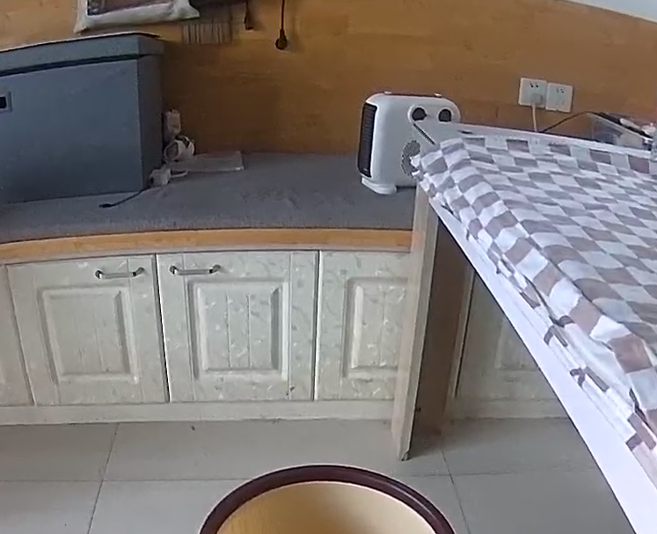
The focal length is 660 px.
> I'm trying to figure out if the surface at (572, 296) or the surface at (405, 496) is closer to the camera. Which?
The surface at (572, 296).
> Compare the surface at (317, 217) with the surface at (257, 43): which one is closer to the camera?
The surface at (317, 217).
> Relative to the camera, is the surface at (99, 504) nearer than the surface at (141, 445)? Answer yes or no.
Yes.
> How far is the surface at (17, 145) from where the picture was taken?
1.43 meters.
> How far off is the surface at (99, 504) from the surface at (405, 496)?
0.89 meters.
